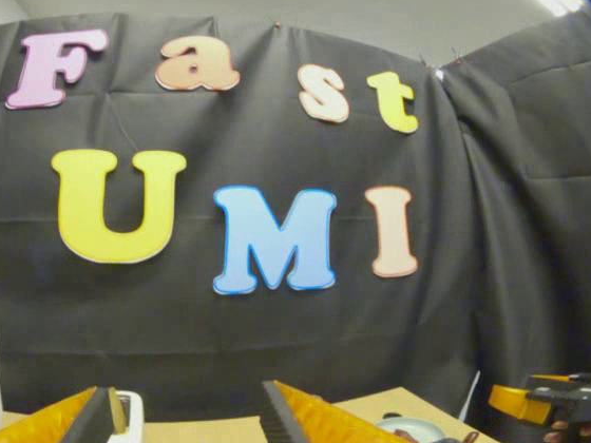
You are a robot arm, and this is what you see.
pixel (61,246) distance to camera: 0.682 meters
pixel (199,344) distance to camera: 0.811 meters
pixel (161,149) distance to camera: 0.831 meters
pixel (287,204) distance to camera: 0.951 meters
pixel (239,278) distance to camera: 0.868 meters
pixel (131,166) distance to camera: 0.794 meters
